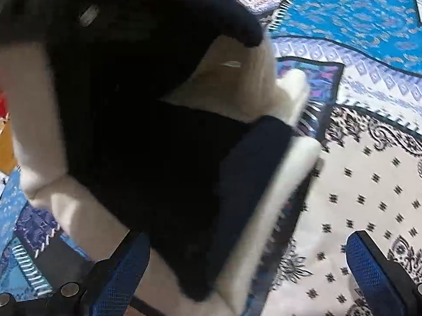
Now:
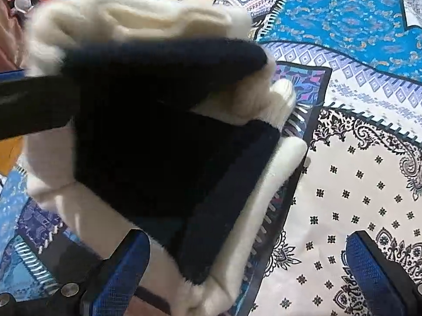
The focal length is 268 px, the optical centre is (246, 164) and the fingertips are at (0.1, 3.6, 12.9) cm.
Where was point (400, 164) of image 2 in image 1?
[418, 167]
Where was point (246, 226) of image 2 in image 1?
[254, 236]
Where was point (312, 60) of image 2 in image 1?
[323, 55]
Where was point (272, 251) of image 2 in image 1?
[280, 261]
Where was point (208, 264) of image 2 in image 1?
[211, 277]
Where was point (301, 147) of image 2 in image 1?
[314, 148]
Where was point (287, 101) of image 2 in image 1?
[298, 96]
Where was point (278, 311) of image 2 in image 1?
out of view
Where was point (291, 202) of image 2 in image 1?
[301, 208]
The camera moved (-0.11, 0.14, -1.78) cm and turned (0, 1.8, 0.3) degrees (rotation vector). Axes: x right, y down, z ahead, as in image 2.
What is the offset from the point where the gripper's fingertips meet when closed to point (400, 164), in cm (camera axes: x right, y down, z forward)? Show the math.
In image 1: (418, 167)
Lens distortion: too large to triangulate
Depth ≈ 21.0 cm
Right of the camera ≈ 13.6 cm
Down from the camera ≈ 0.0 cm
From the fingertips = (right, down, depth) - fingertips = (13.6, 0.0, 21.0) - (0.1, 3.6, 12.9) = (13.5, -3.6, 8.1) cm
Between the fingers? no
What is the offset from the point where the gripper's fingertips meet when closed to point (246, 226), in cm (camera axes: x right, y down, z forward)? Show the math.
In image 1: (254, 236)
Lens distortion: small
Corrected for the turn = (254, 236) rotated by (0, -1.8, -0.3) degrees = (246, 236)
Parallax in y = 236 - 226 = 10 px
Pixels from centre = 236 - 164 = 72 px
Depth = (focal length × move down - pixels from centre × move ahead) / parallax = (268 × 0.14 - 72 × (-1.78)) / 10 = (37.52 - (-128.16)) / 10 = 165.68 / 10 = 16.6 cm
Right of the camera = (x - centre x) × depth / focal length = (246 - 246) × 16.6 / 268 = 0.0 cm
Down from the camera = (y - centre y) × depth / focal length = (226 - 164) × 16.6 / 268 = 3.8 cm
From the fingertips = (right, down, depth) - fingertips = (0.0, 3.8, 16.6) - (0.1, 3.6, 12.9) = (-0.1, 0.2, 3.7) cm
Between the fingers? no
